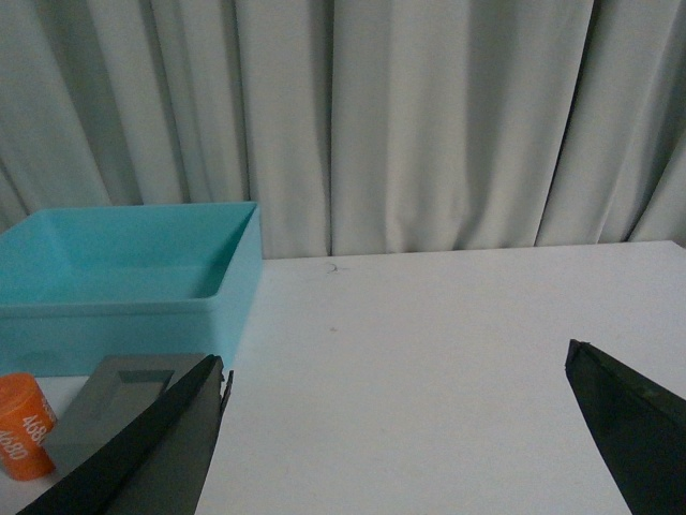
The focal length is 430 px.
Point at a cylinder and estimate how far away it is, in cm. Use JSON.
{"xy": [20, 423], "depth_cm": 33.4}
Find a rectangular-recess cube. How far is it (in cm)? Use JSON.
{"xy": [113, 402], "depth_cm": 34.4}
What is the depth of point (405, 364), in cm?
46.8
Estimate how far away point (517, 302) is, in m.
0.560
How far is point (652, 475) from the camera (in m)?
0.077
